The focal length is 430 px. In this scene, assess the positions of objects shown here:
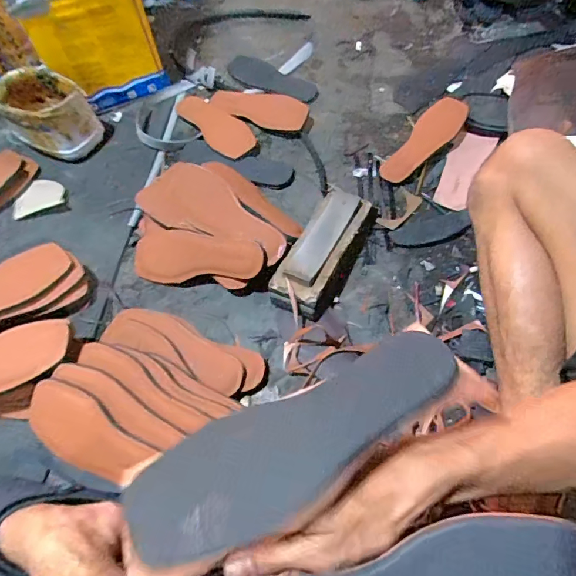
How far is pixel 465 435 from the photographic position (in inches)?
12.59

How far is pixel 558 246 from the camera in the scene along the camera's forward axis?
43.9 cm

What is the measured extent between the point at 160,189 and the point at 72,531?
1.719ft

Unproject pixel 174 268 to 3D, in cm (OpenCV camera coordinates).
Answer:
(-19.1, -3.8, 75.7)

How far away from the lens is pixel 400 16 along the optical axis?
1084 mm

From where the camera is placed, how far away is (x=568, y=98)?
28.94 inches

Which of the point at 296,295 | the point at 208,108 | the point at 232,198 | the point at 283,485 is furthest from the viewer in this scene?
the point at 208,108

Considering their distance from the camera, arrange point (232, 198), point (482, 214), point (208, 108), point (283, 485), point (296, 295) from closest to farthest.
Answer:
point (283, 485) → point (482, 214) → point (296, 295) → point (232, 198) → point (208, 108)

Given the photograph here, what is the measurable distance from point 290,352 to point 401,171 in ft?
1.399

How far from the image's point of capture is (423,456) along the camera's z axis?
0.308 meters

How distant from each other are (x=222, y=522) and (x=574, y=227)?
0.441 meters

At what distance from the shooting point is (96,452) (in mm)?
574

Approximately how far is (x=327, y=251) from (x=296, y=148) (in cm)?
31.0

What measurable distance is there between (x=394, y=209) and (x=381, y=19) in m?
0.650

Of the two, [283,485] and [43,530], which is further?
[43,530]

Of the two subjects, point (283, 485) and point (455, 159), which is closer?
point (283, 485)

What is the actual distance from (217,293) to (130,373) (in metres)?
0.197

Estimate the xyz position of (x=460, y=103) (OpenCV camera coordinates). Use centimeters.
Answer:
(35.4, -37.9, 81.6)

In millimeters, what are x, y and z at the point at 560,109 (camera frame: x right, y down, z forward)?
(518, -339, 739)

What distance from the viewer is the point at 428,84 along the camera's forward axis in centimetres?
97.3

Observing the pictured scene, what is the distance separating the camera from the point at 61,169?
936mm

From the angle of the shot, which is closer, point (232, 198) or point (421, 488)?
point (421, 488)

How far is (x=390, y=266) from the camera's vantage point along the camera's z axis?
0.735m
